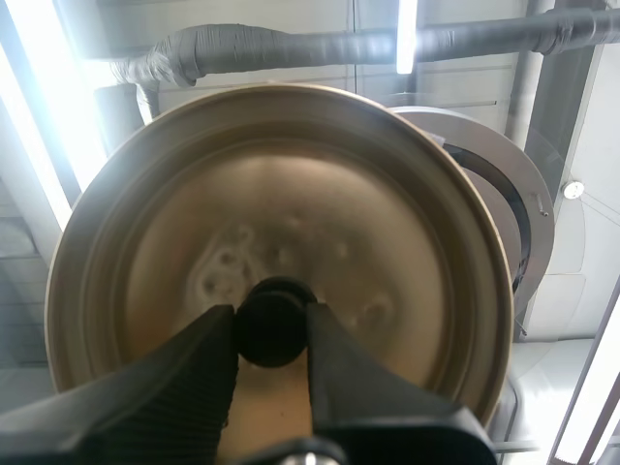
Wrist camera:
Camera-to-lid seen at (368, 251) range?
15.2 centimeters

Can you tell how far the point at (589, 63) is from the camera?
147.9 centimeters

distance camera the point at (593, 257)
192.4 centimeters

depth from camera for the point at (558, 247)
119.4 centimeters

